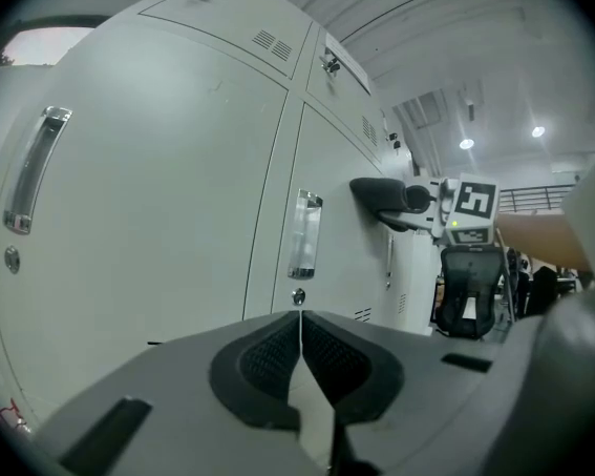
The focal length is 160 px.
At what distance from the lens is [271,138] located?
0.530ft

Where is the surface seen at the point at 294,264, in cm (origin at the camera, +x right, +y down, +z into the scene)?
(-0.4, 3.0, 18.1)

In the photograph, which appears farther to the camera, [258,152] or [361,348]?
[258,152]

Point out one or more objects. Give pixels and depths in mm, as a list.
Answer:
- handle (303, 234): 190 mm

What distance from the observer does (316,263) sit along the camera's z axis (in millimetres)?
202

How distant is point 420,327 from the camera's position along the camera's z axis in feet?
1.771

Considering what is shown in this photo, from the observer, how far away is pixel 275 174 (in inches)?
6.53

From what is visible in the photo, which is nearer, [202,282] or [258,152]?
[202,282]

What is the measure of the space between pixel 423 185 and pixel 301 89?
0.259 meters

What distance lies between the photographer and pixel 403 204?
0.225 meters

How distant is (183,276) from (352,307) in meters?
0.253

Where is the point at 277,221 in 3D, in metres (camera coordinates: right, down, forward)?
(-0.021, -0.018, 0.168)

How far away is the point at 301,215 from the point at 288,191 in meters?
0.033

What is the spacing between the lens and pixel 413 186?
0.776ft

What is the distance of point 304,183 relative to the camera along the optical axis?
192 millimetres

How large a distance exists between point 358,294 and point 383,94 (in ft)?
5.843

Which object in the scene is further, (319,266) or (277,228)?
(319,266)

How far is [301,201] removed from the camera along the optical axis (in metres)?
0.188
